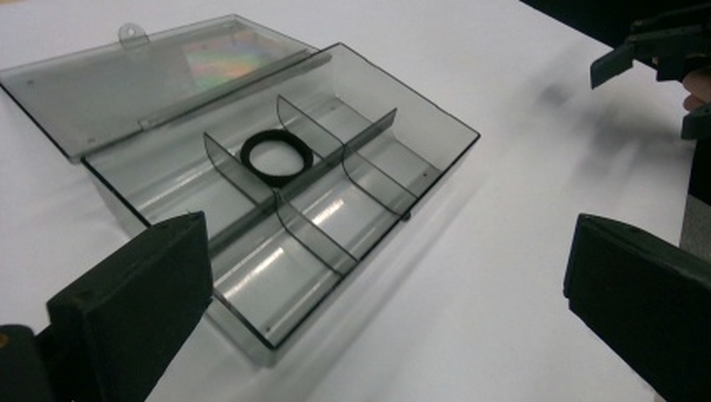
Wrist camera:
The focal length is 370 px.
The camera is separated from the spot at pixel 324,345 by 0.18 metres.
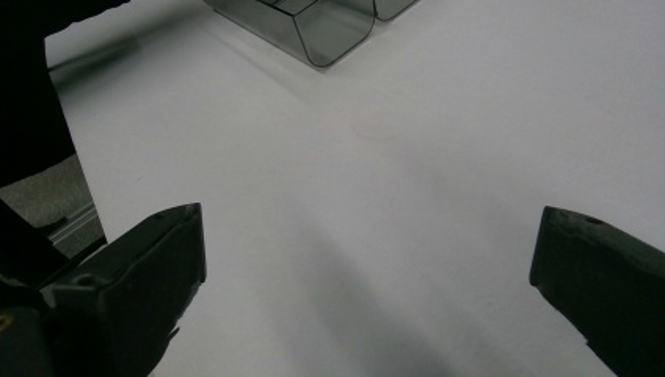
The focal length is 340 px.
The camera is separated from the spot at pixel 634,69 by 0.17 metres.
